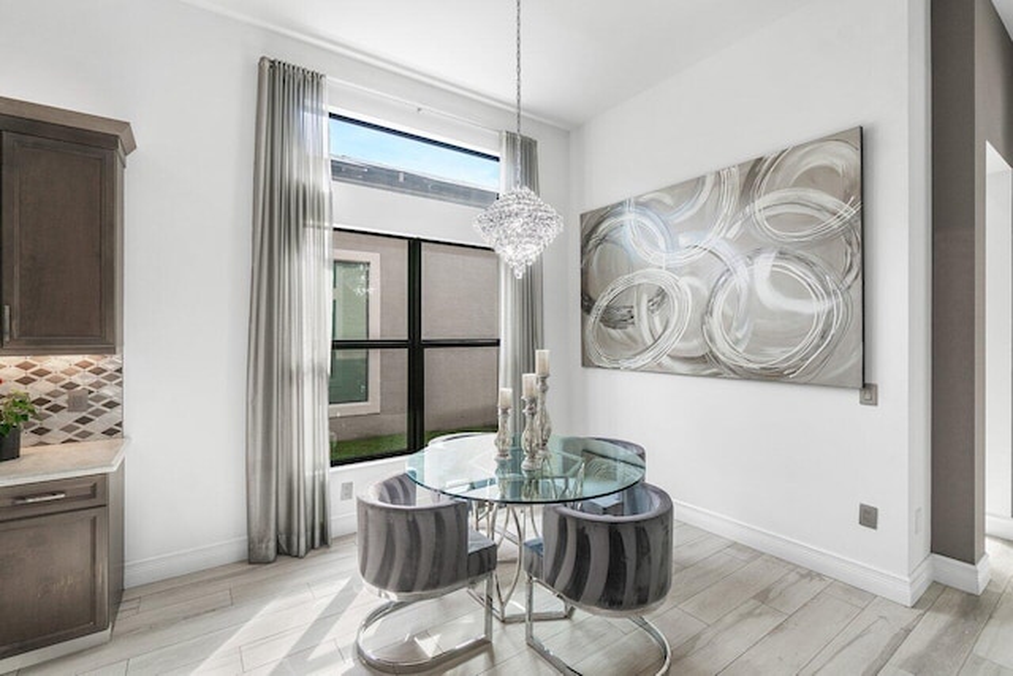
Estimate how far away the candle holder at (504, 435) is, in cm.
253.7
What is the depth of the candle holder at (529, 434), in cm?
243.8
